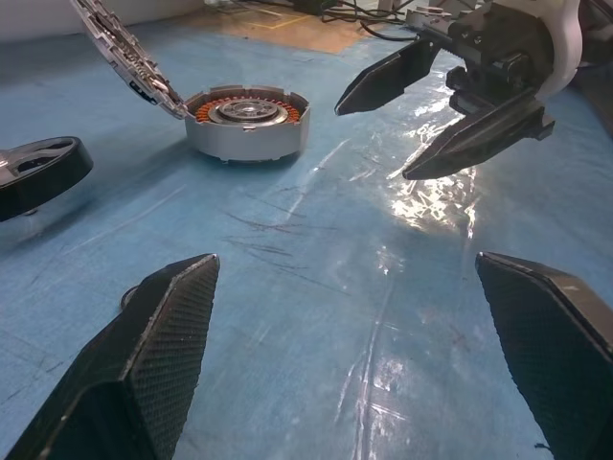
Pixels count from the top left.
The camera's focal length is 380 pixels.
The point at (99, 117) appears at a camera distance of 31 centimetres.
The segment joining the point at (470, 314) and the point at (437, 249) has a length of 5 centimetres.
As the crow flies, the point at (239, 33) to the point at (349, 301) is 59 centimetres.
